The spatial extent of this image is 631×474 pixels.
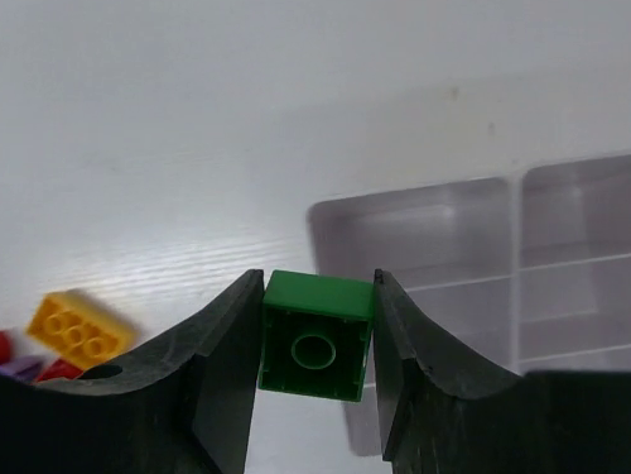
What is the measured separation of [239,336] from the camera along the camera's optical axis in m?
0.111

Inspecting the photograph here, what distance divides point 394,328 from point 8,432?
0.234ft

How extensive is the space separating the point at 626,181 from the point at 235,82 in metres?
0.267

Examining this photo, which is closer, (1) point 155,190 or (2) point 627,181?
(2) point 627,181

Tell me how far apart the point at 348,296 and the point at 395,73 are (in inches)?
10.06

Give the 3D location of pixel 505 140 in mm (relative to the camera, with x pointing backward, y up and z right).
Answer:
(-351, 69, 138)

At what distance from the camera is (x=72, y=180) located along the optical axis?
0.366m

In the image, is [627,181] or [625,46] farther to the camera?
[625,46]

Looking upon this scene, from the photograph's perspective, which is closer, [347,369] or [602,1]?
[347,369]

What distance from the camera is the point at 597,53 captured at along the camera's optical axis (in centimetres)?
34.8

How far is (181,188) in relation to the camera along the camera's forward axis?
36.2 centimetres

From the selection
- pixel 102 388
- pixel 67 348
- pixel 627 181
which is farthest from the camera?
pixel 67 348

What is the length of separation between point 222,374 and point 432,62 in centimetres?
31.7

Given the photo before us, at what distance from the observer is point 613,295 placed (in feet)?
1.057

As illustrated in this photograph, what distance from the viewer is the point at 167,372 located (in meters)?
0.077

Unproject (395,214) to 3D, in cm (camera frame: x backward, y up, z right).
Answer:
(-35.1, 1.6, 5.7)

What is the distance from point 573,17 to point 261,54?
0.231 m

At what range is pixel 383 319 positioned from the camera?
0.112 m

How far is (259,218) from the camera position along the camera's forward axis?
359 mm

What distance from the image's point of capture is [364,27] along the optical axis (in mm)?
356

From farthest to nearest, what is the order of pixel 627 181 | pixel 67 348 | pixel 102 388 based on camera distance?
pixel 67 348 > pixel 627 181 > pixel 102 388

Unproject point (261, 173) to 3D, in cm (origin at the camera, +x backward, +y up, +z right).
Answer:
(-35.9, 4.6, -3.9)
